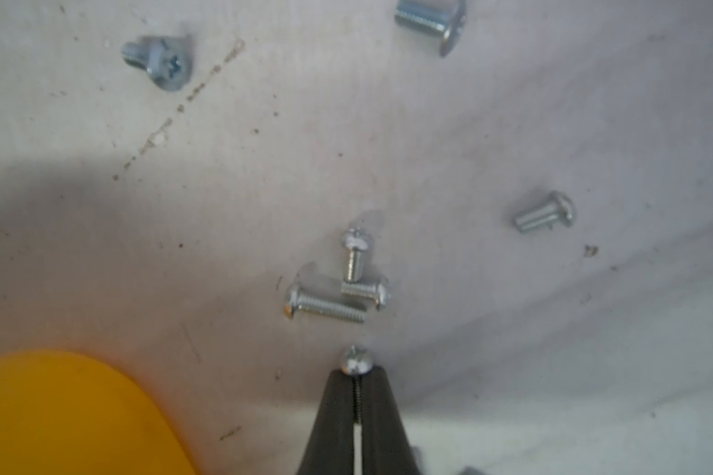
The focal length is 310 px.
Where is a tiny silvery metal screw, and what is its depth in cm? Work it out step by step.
Position in the image: (159, 56)
Opposite edges: (147, 73), (173, 39)
Size in the image = sqrt((173 - 147)**2 + (73 - 39)**2) = 43 px
Real size ~ 1.1 cm
Distance = focal length * real size / size in the image = 310 * 1.1 / 43 = 7.9 cm
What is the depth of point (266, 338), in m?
0.099
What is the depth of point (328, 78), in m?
0.083
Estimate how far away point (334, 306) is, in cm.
9.4
